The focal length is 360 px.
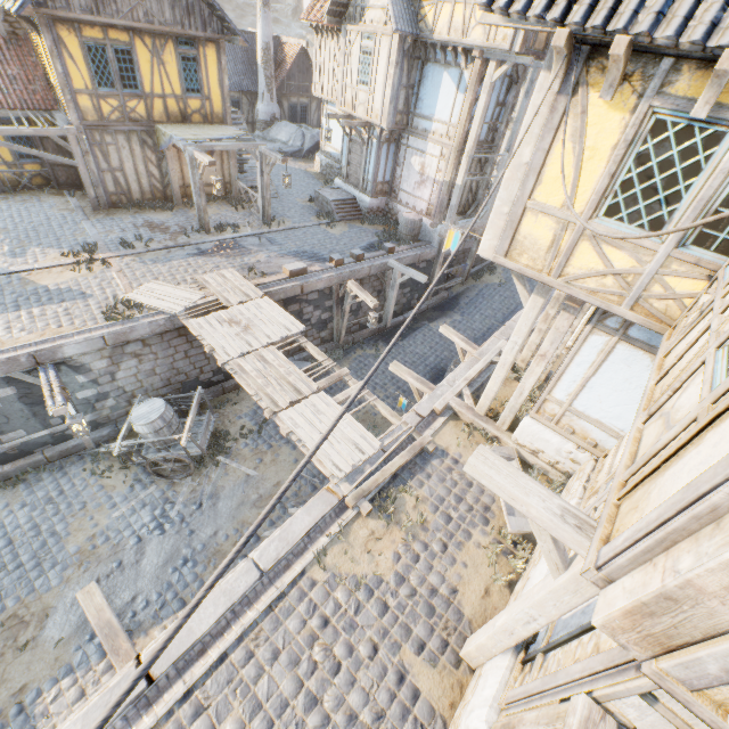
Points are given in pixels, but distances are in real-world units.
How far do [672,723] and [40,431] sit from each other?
12958 mm

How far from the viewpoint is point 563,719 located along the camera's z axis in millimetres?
2920

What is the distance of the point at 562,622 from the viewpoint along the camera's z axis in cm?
416

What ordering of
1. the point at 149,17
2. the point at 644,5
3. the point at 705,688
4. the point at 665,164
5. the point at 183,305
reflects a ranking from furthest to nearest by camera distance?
the point at 149,17, the point at 183,305, the point at 665,164, the point at 644,5, the point at 705,688

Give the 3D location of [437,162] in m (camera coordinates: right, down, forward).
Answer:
(3.07, -8.45, 15.24)

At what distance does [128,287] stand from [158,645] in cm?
1238

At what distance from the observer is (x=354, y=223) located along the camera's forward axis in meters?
17.6

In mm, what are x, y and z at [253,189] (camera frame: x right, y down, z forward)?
(-5556, -8747, 18234)

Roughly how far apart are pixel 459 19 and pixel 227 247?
11136 millimetres

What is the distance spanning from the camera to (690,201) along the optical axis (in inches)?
175

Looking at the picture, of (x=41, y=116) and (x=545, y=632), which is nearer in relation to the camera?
(x=545, y=632)

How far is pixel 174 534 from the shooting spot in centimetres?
916

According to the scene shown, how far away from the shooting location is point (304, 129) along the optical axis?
2611 cm

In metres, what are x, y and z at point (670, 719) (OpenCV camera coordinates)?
(2.04, 2.37, 2.43)

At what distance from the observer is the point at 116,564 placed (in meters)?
8.52

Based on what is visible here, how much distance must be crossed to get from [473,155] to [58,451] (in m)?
18.1

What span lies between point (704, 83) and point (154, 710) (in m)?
9.70

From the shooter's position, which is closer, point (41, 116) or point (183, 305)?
point (183, 305)

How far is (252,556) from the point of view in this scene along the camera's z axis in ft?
19.3

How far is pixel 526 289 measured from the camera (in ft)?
22.4

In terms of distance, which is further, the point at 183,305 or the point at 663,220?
the point at 183,305

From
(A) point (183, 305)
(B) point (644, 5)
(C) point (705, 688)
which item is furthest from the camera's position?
(A) point (183, 305)

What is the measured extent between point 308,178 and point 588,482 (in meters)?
21.8
